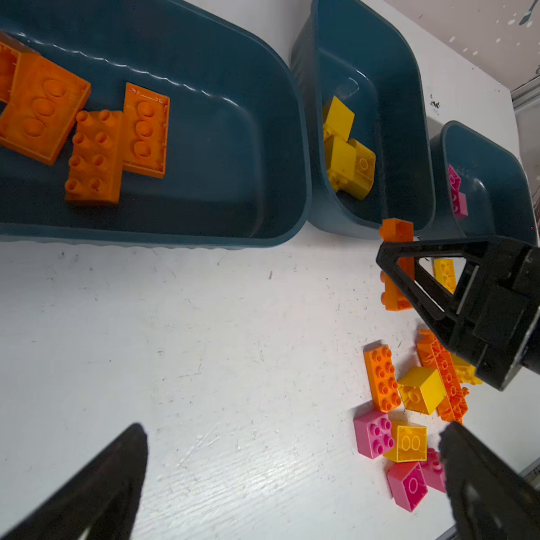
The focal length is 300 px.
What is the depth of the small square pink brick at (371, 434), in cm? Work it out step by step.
True span: about 3.6 cm
Opposite edges: (356, 437), (390, 431)
Span in pixels = sqrt((390 - 356)^2 + (437 - 431)^2) = 35 px
Distance from the camera = focal length * true span / span in pixels = 300 * 3.6 / 35 = 30.9 cm
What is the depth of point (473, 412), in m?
0.426
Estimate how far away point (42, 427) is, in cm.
18.6
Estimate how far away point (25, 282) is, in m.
0.194
